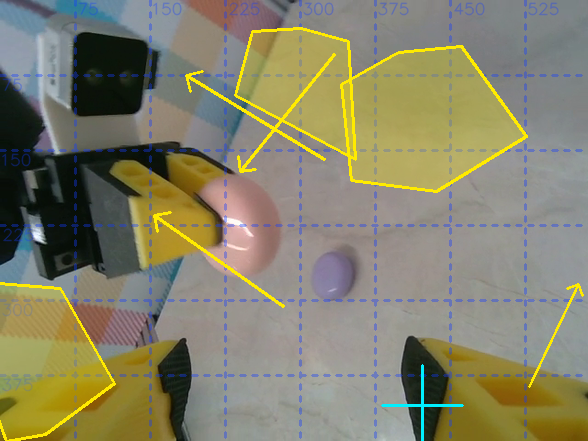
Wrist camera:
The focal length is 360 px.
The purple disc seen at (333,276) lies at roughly thirty-five centimetres from the camera.
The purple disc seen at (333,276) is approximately five centimetres in width.
